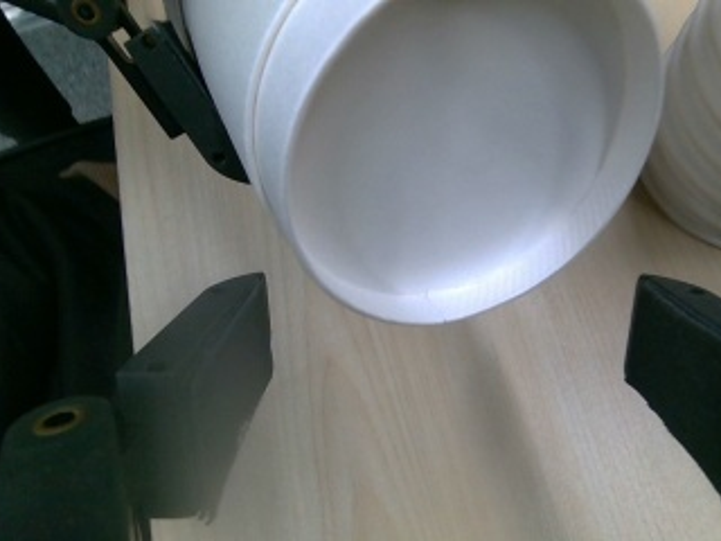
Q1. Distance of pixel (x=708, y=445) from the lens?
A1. 72 mm

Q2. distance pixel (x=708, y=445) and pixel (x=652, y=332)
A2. 21 mm

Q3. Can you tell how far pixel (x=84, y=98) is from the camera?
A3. 993 mm

